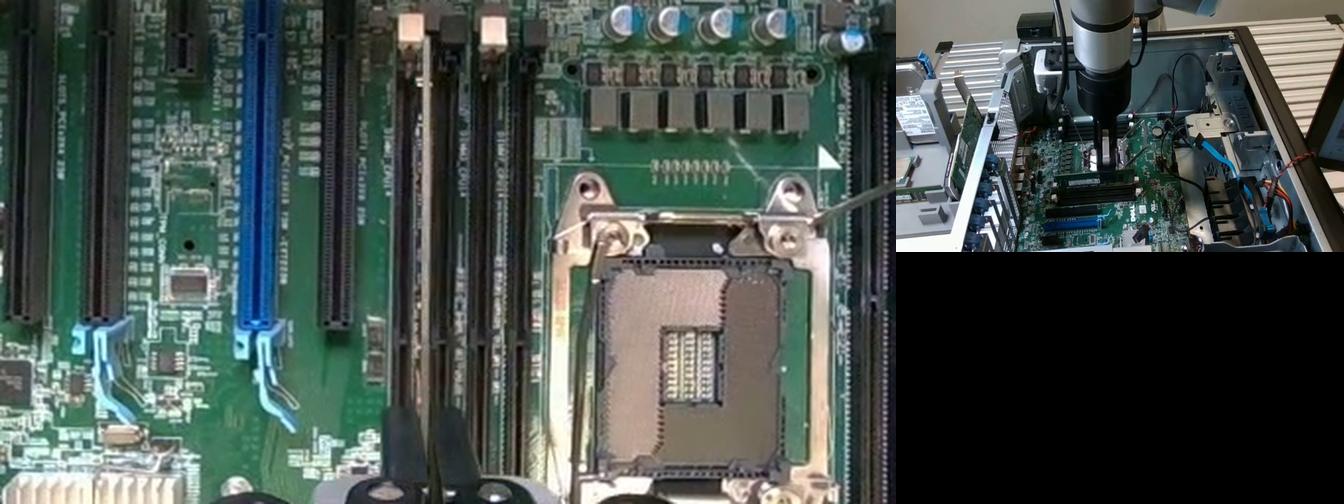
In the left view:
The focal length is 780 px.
<question>Let's figure out how wide the bare CPU socket located at (698, 353) is.</question>
<answer>About 4.9 centimeters.</answer>
<question>What depth does the camera see the bare CPU socket located at (698, 353) at?</question>
<answer>I'd say 20.9 centimeters.</answer>
